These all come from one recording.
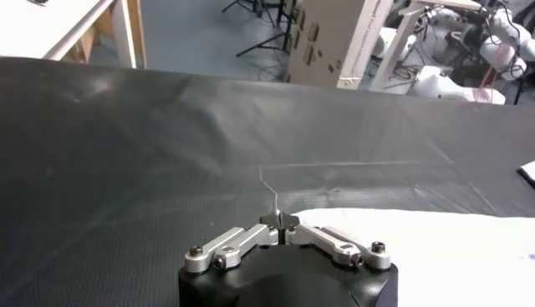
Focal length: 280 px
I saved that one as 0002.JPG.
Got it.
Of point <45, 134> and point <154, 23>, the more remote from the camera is point <154, 23>.
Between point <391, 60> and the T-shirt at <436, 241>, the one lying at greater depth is point <391, 60>.
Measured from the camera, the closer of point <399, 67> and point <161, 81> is point <161, 81>.
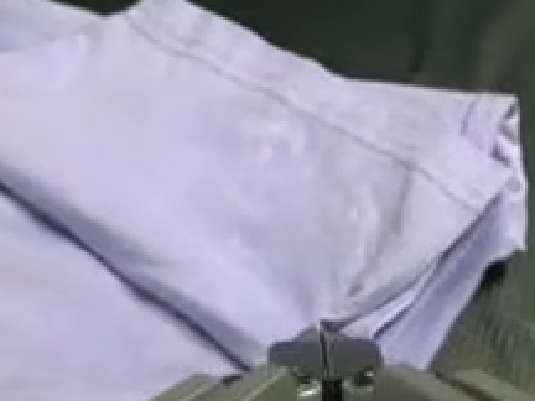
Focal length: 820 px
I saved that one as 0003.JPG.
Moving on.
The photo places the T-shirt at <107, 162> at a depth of 26.8 cm.
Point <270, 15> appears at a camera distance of 32.9 cm.
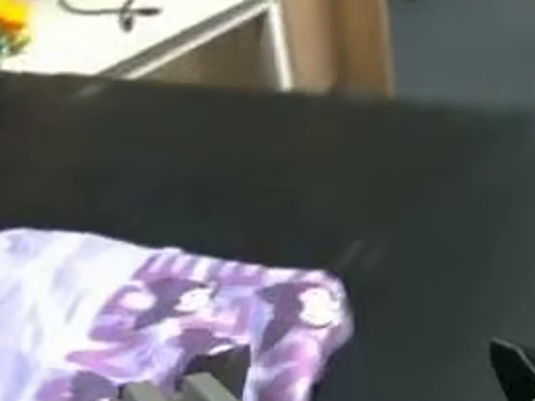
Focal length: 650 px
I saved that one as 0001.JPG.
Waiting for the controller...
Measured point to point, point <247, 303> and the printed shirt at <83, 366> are 8.6 cm apart.
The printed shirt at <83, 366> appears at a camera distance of 33.4 cm.
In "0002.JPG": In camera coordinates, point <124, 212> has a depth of 20.9 cm.
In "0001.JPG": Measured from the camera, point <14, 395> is 32.5 cm away.
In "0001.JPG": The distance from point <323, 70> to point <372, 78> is 21.8 cm.
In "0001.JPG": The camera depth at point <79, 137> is 62.5 cm.
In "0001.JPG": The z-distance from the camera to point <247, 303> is 34.3 cm.
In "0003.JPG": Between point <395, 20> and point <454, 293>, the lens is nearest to point <454, 293>.
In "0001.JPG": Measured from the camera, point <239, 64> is 250.1 cm away.
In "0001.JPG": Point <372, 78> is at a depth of 249.2 cm.
